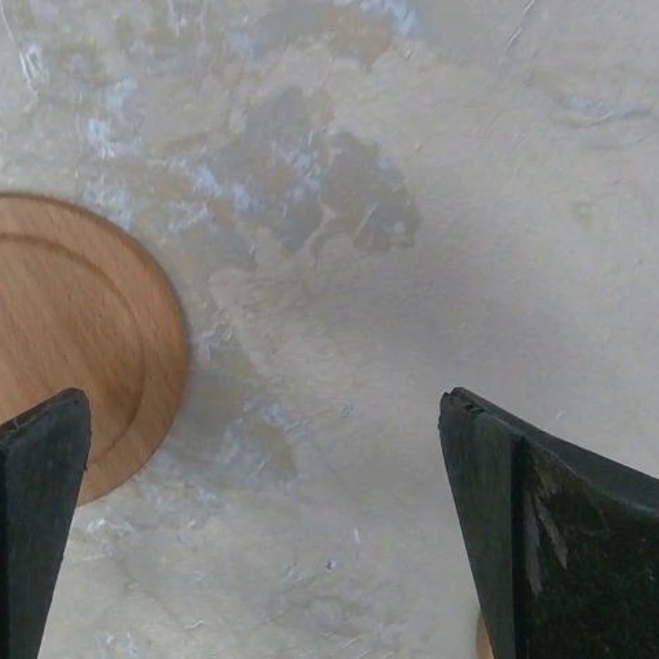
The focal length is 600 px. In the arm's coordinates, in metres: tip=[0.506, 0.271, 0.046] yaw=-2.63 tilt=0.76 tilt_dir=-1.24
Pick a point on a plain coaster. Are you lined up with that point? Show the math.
Plain coaster: at (7, 337)
Where the gripper would land if lowered straight down: (249, 375)
Gap right in the picture ~ -0.066 m
Gap up in the picture ~ 0.014 m
Picture right, in the arm's axes = (cos(yaw), sin(yaw)) = (cos(-2.63), sin(-2.63)) = (-0.872, -0.490)
Picture up, in the arm's axes = (-sin(yaw), cos(yaw)) = (0.490, -0.872)
Move = gap right * picture right + gap up * picture up = -0.066 * (-0.872, -0.490) + 0.014 * (0.490, -0.872) = (0.064, 0.020) m
New position = tip + move = (0.506, 0.271) + (0.064, 0.020) = (0.570, 0.291) m
Length of the move = sqrt(0.064**2 + 0.020**2) = 0.067 m
Lined up (within 0.02 m)? 0.067 >= 0.02, so no
